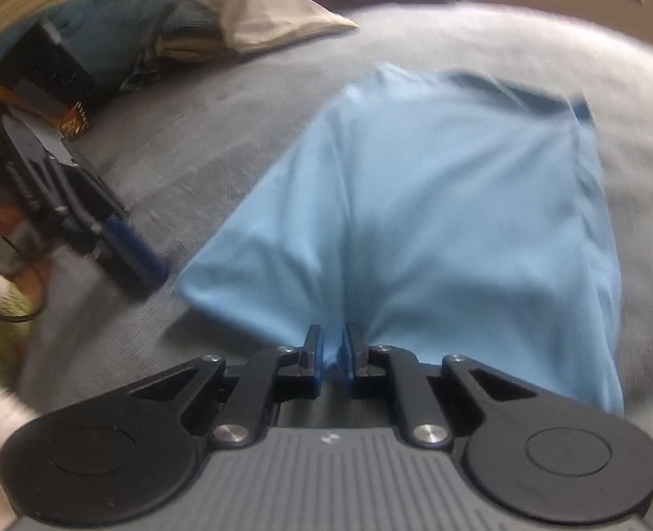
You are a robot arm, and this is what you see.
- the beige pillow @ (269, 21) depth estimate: 0.488 metres.
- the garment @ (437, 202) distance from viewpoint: 0.166 metres.
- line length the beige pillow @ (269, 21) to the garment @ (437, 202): 0.541 metres.
